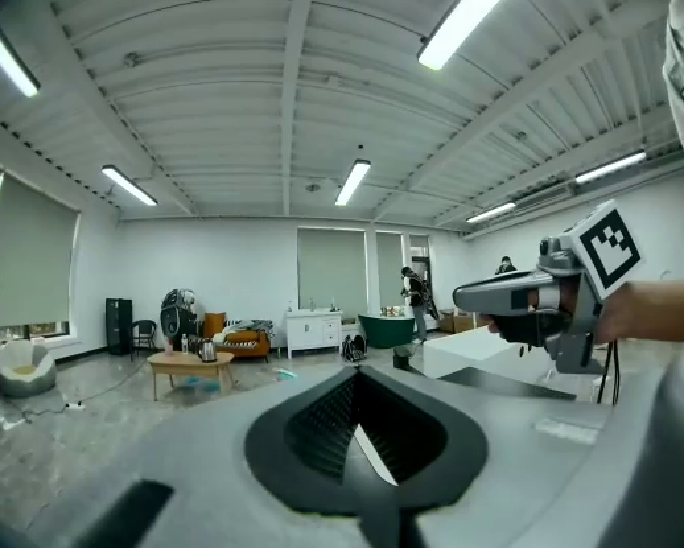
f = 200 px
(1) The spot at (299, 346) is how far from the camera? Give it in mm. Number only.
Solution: 3408
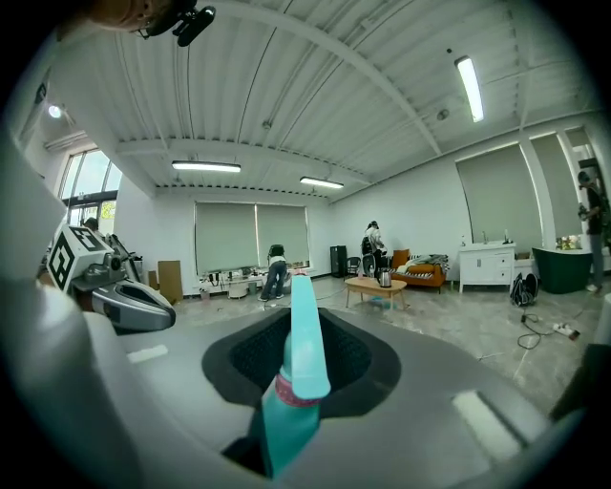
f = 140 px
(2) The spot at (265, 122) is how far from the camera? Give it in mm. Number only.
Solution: 1724
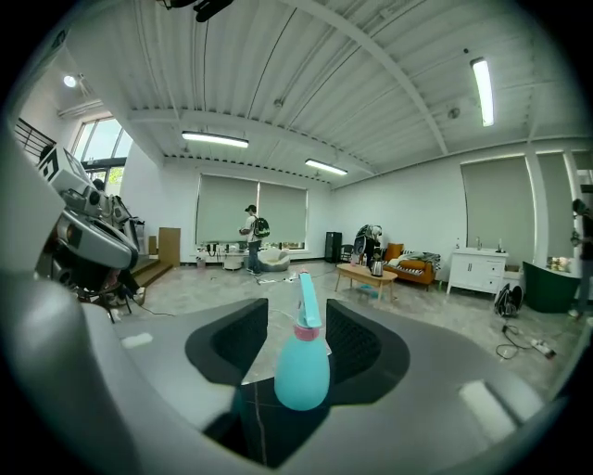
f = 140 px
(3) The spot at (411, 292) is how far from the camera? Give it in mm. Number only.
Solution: 2010
